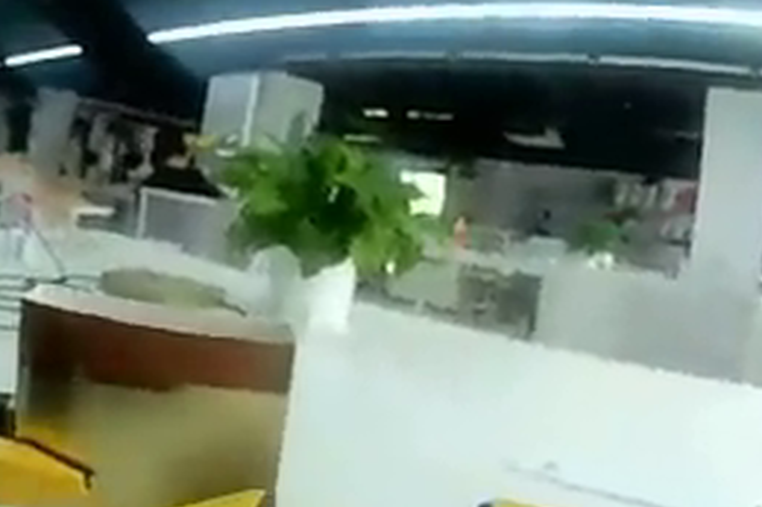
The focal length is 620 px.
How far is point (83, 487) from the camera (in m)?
0.220
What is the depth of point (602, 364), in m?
1.027
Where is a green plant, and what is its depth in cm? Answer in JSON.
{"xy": [323, 200], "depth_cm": 92.3}
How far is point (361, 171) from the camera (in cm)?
94.5
